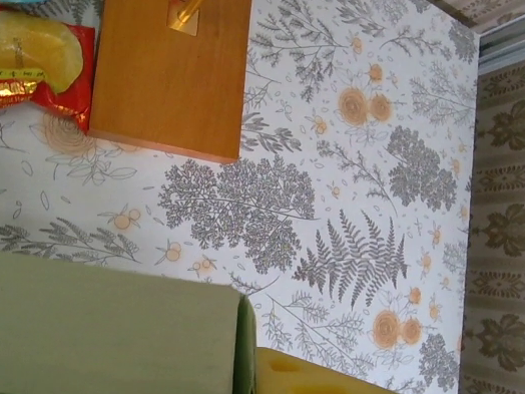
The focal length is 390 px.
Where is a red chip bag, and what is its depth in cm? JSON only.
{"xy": [8, 58], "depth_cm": 24.8}
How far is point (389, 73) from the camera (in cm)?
43.8
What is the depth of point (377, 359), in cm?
40.8
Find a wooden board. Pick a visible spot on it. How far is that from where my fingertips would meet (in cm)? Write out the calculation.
Where the fingertips would meet: pixel (221, 367), depth ~ 9.3 cm
Wooden board: pixel (168, 63), depth ~ 29.9 cm
Ahead = object depth - fingertip depth = 29.9 - 9.3 = 20.6 cm
Right of the fingertips ~ -3.8 cm
Down from the fingertips ~ -15.4 cm
Total distance = sqrt(ahead**2 + right**2 + down**2) = sqrt(20.6**2 + (-3.8)**2 + (-15.4)**2) = 26.0 cm
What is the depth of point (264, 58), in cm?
36.0
